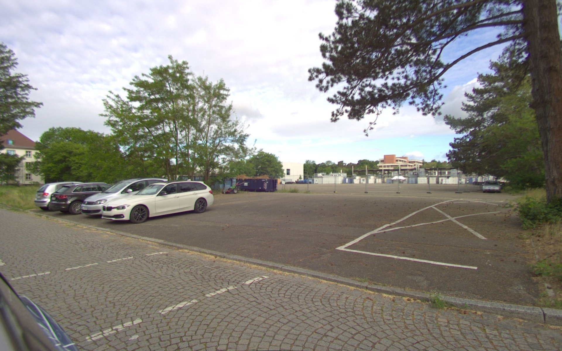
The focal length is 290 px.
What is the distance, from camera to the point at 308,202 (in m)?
16.5

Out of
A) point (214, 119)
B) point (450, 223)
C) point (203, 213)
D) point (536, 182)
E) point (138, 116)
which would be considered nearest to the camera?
point (450, 223)

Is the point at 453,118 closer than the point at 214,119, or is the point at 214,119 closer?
the point at 214,119

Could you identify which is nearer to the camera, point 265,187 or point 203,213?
point 203,213

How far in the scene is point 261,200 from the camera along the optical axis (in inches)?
745

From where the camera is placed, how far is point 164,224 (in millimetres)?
10301

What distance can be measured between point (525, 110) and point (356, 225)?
110 feet

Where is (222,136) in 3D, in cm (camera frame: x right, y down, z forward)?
(-454, -313, 2444)

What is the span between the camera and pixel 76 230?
9.90 meters

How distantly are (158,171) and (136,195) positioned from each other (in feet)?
27.1

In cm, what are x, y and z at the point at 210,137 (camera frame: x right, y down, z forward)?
(-622, -343, 2746)

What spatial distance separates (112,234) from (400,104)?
10645 mm

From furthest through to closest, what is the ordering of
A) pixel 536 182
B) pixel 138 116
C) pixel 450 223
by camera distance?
pixel 536 182, pixel 138 116, pixel 450 223

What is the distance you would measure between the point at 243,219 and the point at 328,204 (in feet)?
19.6

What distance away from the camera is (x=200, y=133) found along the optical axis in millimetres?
24198

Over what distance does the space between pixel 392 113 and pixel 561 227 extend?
6.46m

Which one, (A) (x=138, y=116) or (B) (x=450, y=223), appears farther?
(A) (x=138, y=116)

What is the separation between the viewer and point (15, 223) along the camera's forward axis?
11.1m

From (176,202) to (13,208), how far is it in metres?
13.1

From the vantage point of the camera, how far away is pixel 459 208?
12.5 m

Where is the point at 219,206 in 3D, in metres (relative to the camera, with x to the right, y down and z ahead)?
(-3.12, 1.66, 15.80)

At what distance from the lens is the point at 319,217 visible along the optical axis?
1092 centimetres

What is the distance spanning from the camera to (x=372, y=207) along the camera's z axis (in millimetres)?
13301
